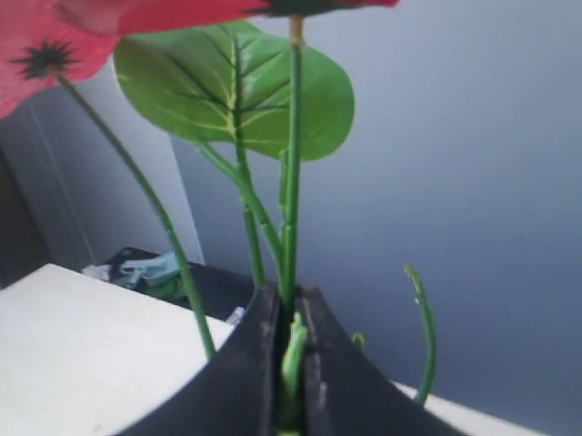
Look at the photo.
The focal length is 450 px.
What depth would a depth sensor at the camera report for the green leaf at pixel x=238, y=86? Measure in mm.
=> approx. 131mm
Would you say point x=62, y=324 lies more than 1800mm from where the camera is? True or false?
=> false
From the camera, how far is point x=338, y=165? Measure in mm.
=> approx. 782mm
